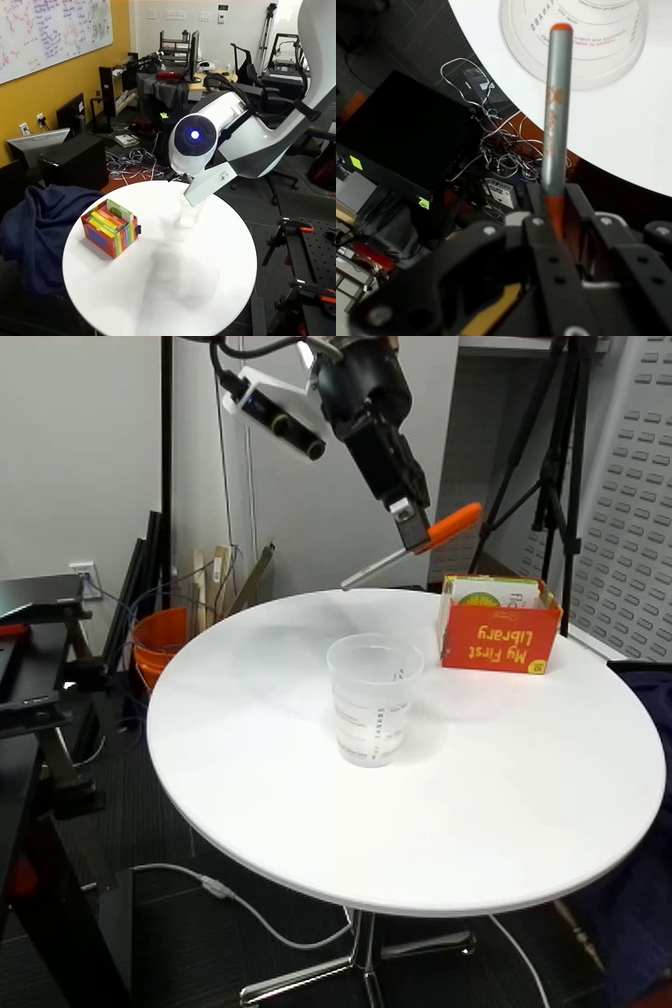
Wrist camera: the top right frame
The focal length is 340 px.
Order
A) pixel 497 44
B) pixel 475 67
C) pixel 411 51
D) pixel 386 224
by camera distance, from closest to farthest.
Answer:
pixel 497 44 → pixel 475 67 → pixel 411 51 → pixel 386 224

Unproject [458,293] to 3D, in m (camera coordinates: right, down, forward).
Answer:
(-0.014, 0.038, 0.102)

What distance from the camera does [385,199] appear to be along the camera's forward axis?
6.246ft

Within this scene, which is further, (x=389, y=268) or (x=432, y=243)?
(x=432, y=243)

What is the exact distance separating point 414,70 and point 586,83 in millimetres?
1728

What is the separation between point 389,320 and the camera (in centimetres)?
8.1

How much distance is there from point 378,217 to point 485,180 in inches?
38.40

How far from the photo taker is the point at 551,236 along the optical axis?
0.12 metres

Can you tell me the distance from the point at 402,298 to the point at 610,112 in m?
0.36

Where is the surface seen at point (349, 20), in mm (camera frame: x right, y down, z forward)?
(-781, -746, 1705)

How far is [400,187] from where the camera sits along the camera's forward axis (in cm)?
182.3

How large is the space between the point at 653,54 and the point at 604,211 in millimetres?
1228

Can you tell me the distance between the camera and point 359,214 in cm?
184.6

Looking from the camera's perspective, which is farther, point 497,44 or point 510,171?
point 510,171

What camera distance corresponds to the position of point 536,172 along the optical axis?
215.2 cm

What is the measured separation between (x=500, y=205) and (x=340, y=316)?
247.4cm

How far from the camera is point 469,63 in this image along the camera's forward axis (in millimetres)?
1576

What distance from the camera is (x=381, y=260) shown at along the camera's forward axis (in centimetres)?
206.1

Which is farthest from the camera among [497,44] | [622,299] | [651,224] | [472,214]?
[472,214]

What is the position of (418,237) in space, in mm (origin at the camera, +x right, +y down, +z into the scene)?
(-547, 442, 2176)

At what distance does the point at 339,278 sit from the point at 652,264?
9.763ft

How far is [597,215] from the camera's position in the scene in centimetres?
13.5

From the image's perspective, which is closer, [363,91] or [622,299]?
[622,299]
